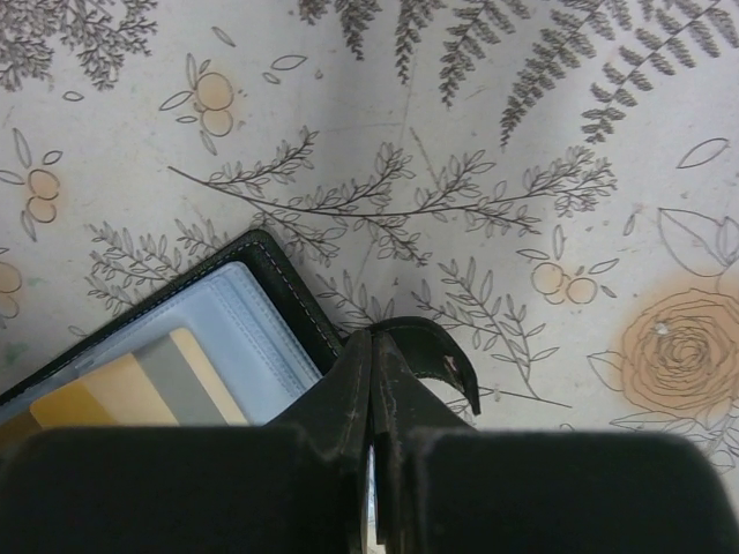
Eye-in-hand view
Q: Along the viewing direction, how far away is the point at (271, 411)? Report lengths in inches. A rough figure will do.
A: 6 in.
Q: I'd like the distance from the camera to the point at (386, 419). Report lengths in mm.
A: 82 mm.
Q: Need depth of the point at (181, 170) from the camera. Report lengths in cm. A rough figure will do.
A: 14 cm.
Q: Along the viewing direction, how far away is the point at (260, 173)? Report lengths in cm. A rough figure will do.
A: 14 cm.
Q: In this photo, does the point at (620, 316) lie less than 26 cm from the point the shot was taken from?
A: Yes.
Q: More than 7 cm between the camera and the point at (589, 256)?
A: Yes.
